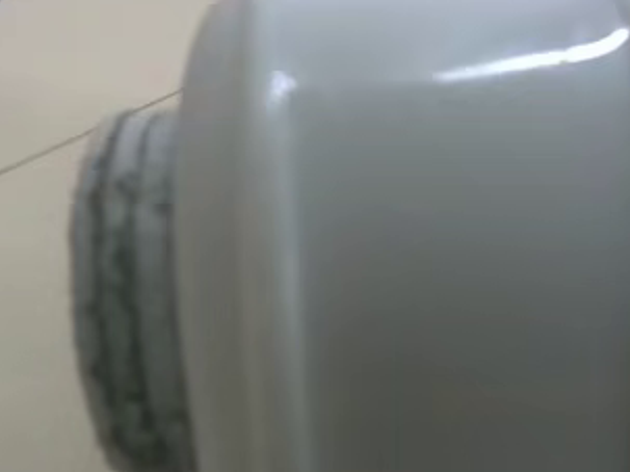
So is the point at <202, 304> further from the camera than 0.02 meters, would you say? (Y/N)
Y
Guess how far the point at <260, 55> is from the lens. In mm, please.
55 millimeters
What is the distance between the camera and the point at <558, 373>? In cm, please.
5.1 centimeters
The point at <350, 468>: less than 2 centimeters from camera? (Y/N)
N
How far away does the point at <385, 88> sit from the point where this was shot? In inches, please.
2.1 inches
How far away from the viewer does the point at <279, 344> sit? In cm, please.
4.9 centimeters
